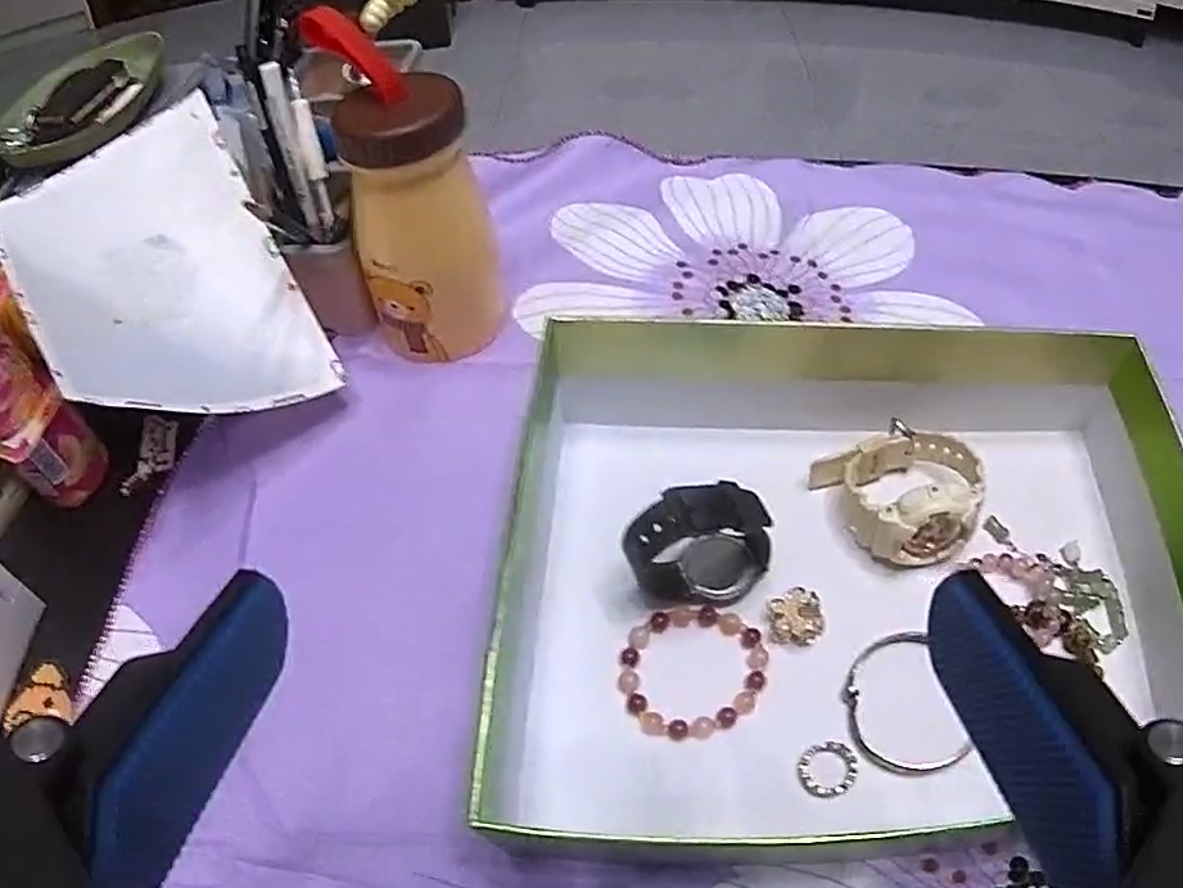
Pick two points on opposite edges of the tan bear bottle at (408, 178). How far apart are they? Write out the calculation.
True span ≈ 5.5 cm
Edges: (354, 192), (467, 164)
Span in pixels = √((467 - 354)² + (192 - 164)²) = 116 px
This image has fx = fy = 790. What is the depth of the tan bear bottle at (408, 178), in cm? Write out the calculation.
Distance from the camera = focal length · true span / span in pixels = 790 · 5.5 / 116 = 37.5 cm
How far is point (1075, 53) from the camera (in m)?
1.64
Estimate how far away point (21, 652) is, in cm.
29.0
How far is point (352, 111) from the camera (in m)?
0.33
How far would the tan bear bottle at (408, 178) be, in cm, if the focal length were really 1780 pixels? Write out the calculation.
Distance from the camera = focal length · true span / span in pixels = 1780 · 5.5 / 116 = 84.4 cm
